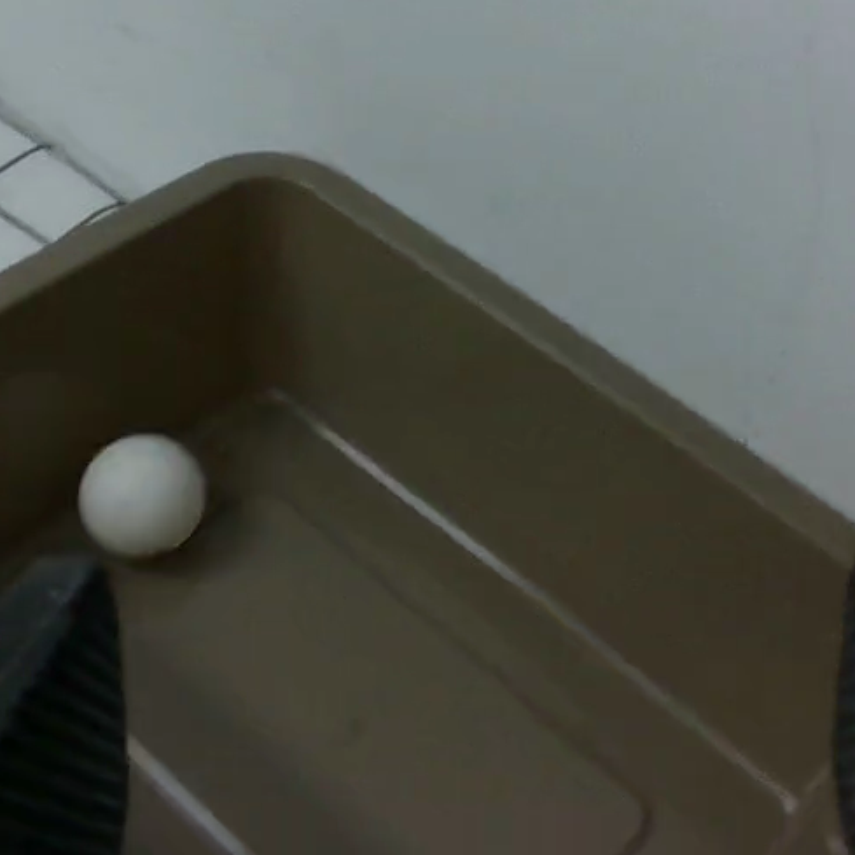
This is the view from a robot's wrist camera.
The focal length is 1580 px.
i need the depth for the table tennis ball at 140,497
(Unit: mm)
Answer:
506 mm
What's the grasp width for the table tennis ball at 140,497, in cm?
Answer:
4.1 cm
